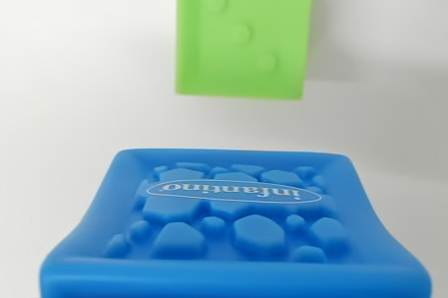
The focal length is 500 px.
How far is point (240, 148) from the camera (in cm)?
26.8
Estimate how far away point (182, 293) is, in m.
0.072
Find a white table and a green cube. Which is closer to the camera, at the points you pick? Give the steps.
White table: at (13, 49), depth ≈ 25.4 cm
Green cube: at (243, 29), depth ≈ 20.3 cm
Comparison: 20.3 < 25.4
Closer to the camera: green cube
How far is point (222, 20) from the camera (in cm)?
20.2
